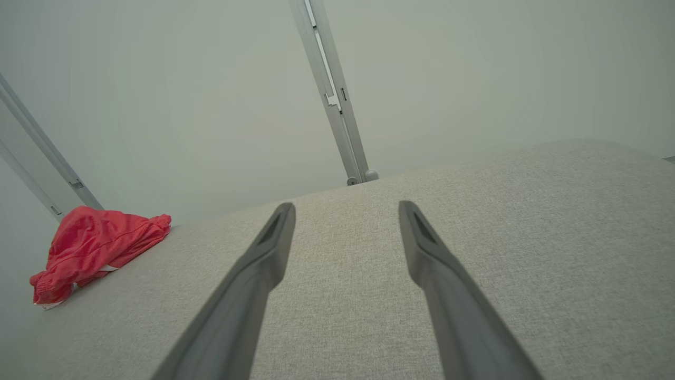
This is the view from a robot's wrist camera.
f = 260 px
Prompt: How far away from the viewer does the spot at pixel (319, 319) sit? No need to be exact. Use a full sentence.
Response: By my estimate, the spot at pixel (319, 319) is 10 inches from the camera.

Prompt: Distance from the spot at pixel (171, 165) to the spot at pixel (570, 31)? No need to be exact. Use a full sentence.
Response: The real-world distance between the spot at pixel (570, 31) and the spot at pixel (171, 165) is approximately 48 inches.

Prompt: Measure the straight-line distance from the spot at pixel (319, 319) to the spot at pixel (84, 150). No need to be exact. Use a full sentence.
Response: The estimated distance from the spot at pixel (84, 150) to the spot at pixel (319, 319) is 44 inches.

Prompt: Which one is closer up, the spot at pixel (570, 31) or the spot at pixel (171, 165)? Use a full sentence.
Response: When the spot at pixel (570, 31) and the spot at pixel (171, 165) are compared by distance to the camera, the closer is the spot at pixel (570, 31).

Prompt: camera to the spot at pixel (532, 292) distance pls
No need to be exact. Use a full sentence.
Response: In camera coordinates, the spot at pixel (532, 292) has a depth of 8 inches.

